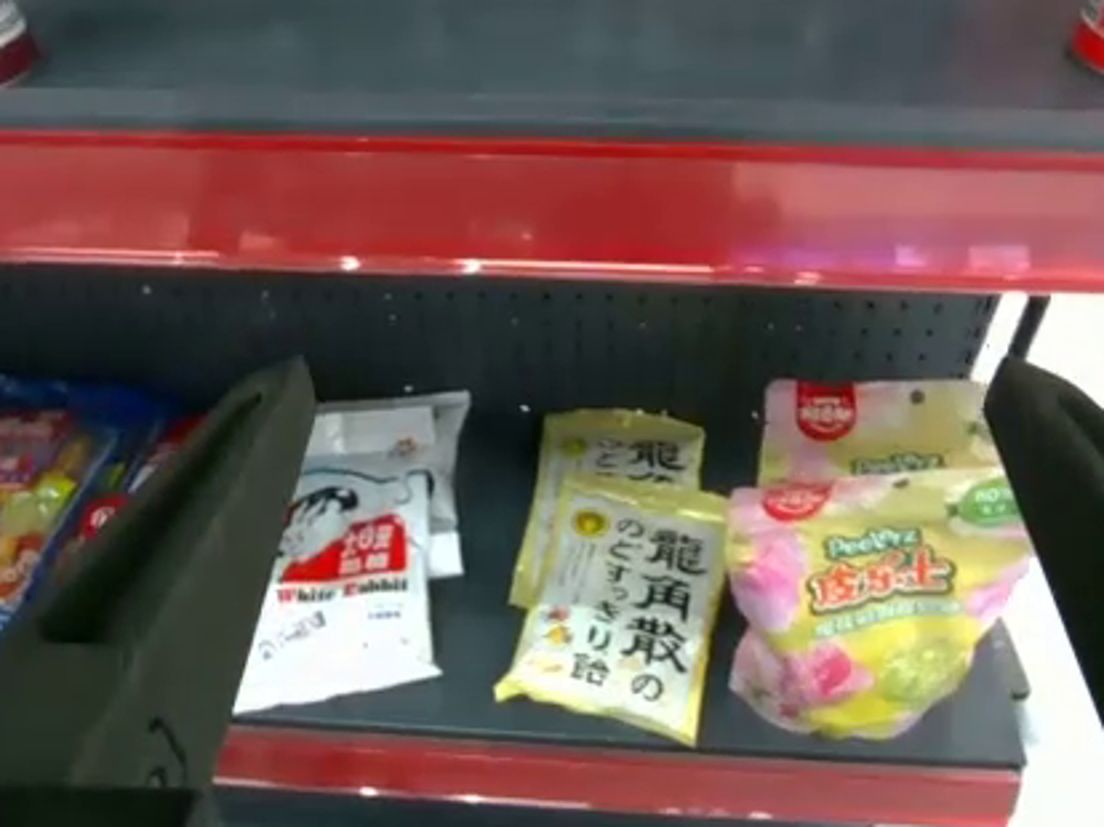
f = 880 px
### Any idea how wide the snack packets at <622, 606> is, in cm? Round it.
About 13 centimetres.

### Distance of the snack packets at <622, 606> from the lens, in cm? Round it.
About 61 centimetres.

